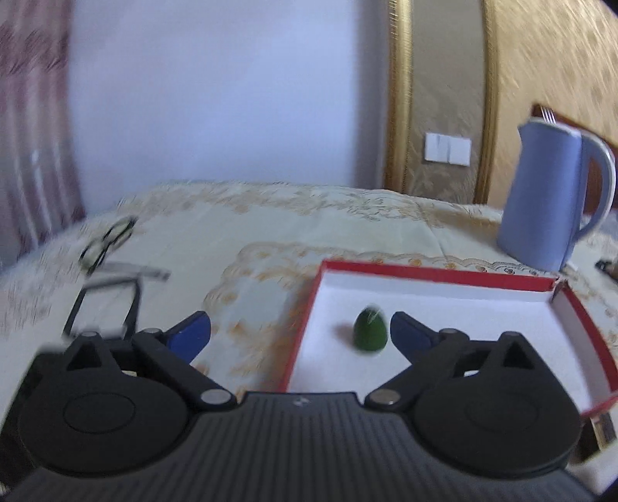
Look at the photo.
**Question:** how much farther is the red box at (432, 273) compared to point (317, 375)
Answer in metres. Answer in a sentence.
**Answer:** Compared with point (317, 375), the red box at (432, 273) is farther from the lens by 0.079 metres.

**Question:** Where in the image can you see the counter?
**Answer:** (270, 224)

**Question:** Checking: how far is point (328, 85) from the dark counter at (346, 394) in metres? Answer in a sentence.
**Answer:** I'd need a view that shows the dark counter, and this one doesn't.

